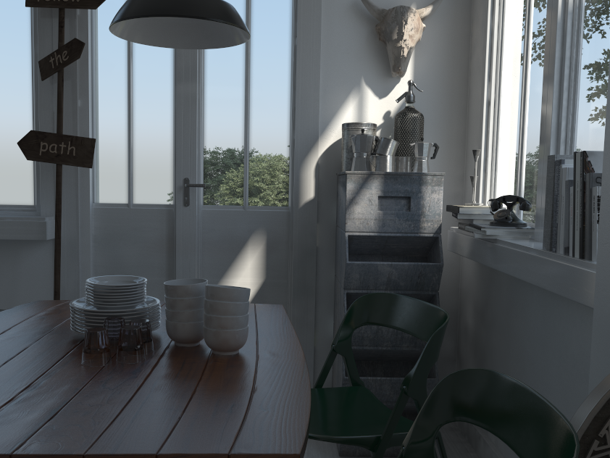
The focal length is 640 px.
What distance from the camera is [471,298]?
3782 millimetres

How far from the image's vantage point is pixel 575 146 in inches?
103

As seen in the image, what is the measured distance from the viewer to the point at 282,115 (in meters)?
3.98

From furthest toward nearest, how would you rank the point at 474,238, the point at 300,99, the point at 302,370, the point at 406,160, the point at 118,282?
the point at 300,99 → the point at 406,160 → the point at 474,238 → the point at 118,282 → the point at 302,370

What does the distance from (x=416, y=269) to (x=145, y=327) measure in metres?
6.23

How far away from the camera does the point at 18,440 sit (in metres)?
1.26

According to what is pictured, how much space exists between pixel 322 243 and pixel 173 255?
0.94 m

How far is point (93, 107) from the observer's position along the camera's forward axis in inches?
155

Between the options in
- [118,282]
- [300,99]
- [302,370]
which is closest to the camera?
[302,370]

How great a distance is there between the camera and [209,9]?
276cm

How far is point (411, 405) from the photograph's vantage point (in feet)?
11.2

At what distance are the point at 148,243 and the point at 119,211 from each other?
0.27 m

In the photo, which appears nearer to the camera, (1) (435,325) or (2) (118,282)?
(2) (118,282)

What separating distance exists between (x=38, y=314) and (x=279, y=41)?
2272 mm

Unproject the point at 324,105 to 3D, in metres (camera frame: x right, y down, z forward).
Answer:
(0.12, -0.75, 3.93)

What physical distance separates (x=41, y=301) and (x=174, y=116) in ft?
5.17

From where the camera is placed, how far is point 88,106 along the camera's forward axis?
3.88 metres

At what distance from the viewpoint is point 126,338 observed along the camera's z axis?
1527 cm

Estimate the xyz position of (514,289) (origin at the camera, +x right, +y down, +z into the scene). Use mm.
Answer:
(996, 289, 3089)

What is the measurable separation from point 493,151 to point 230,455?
9.12 ft

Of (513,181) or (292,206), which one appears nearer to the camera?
(513,181)

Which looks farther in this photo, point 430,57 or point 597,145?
point 430,57

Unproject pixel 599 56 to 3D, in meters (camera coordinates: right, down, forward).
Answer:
(1.10, -0.64, 2.45)
